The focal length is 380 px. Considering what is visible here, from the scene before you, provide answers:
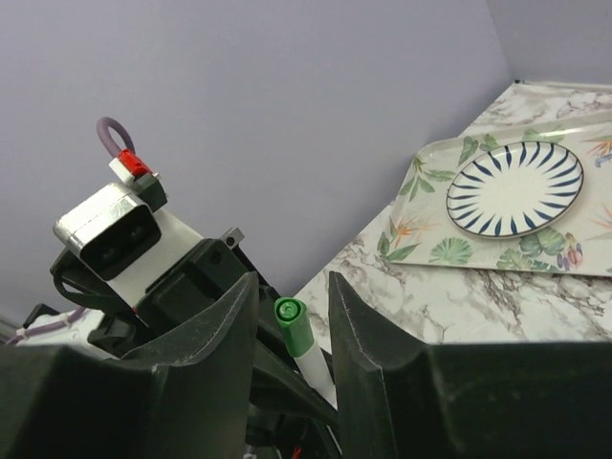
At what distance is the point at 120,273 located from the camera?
0.700 ft

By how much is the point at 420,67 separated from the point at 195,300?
69.6 cm

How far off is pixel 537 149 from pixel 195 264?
0.629 meters

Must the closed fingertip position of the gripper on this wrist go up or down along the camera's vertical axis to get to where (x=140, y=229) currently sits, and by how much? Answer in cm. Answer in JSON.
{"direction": "up", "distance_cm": 2.1}

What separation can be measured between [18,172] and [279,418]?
52.1 centimetres

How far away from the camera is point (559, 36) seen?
2.172 ft

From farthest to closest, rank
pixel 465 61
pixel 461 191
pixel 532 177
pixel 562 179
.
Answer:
1. pixel 465 61
2. pixel 461 191
3. pixel 532 177
4. pixel 562 179

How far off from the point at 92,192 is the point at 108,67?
193 mm

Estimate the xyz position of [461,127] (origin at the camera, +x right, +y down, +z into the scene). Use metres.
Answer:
(0.339, -0.230, 0.828)

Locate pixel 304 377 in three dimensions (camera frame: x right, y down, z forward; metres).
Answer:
(-0.002, 0.072, 0.184)

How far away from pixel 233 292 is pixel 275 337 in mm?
93

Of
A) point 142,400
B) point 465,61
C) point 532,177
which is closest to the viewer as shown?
point 142,400

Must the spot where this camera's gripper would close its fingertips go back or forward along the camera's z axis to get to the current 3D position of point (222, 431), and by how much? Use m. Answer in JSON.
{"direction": "back", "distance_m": 0.067}

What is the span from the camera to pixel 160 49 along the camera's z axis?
1.820 ft

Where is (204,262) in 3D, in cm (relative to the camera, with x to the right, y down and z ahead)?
(-5.9, 1.8, 21.3)

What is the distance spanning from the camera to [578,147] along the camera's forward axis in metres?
0.597

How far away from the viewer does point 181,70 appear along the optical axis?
57.7cm

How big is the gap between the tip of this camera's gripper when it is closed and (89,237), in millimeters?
106

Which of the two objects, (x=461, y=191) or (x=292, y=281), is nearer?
(x=461, y=191)

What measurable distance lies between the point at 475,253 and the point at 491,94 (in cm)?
43.4

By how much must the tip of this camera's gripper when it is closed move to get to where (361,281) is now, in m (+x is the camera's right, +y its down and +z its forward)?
(0.107, 0.075, 0.561)

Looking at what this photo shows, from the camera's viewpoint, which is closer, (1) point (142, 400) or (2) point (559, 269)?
(1) point (142, 400)

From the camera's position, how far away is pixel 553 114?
680 mm

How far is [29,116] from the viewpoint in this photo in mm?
527

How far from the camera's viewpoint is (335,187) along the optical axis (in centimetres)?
76.8

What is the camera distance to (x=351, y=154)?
29.61 inches

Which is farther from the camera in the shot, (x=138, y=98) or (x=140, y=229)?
(x=138, y=98)
